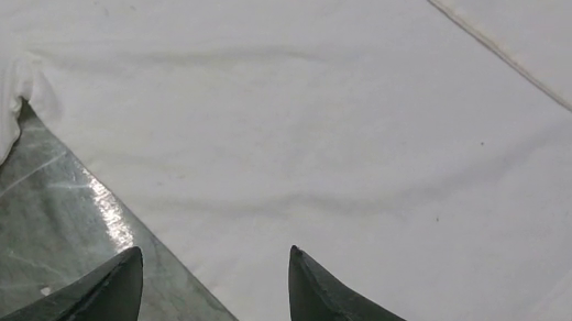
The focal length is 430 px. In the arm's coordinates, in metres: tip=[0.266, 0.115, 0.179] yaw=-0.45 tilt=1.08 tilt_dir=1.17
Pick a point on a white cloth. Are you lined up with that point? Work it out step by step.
White cloth: pixel (270, 98)
Going straight down, the gripper lands at: (243, 278)
Gap right in the image: about 0.021 m
Gap up in the image: about 0.137 m
Image right, in the arm's axes = (cos(yaw), sin(yaw)) = (cos(-0.45), sin(-0.45)) = (0.900, -0.435)
Image up, in the arm's axes = (-sin(yaw), cos(yaw)) = (0.435, 0.900)
Move = gap right * image right + gap up * image up = 0.021 * (0.900, -0.435) + 0.137 * (0.435, 0.900) = (0.078, 0.114) m
New position = tip + move = (0.266, 0.115) + (0.078, 0.114) = (0.344, 0.229) m
Distance to move = sqrt(0.078^2 + 0.114^2) = 0.138 m
Lined up (within 0.02 m)? 0.138 >= 0.02, so no
